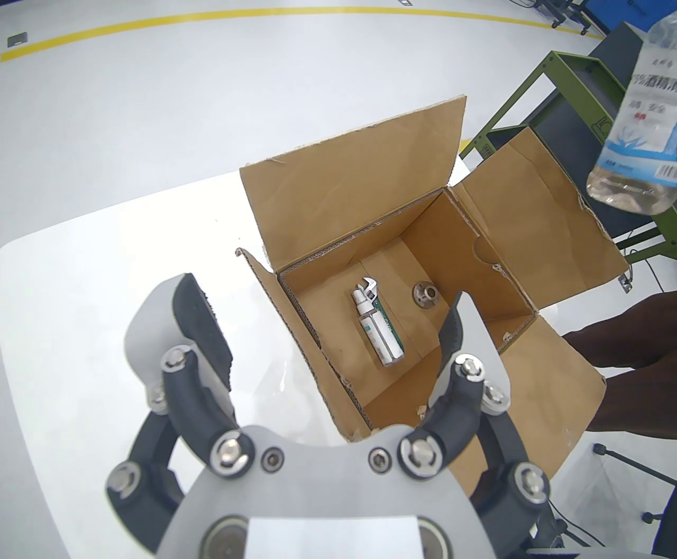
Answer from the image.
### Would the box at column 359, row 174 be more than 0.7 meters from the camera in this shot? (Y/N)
N

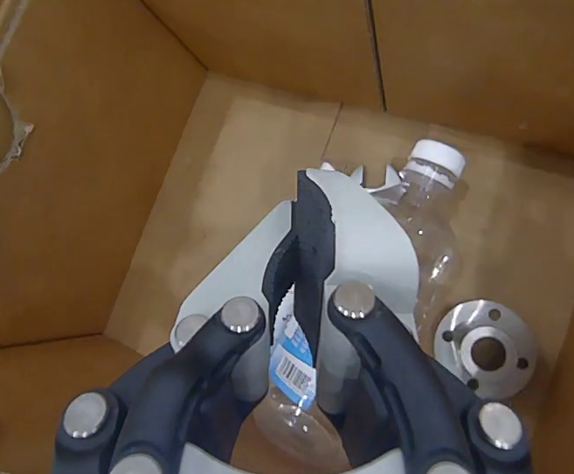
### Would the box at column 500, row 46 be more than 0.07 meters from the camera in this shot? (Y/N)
Y

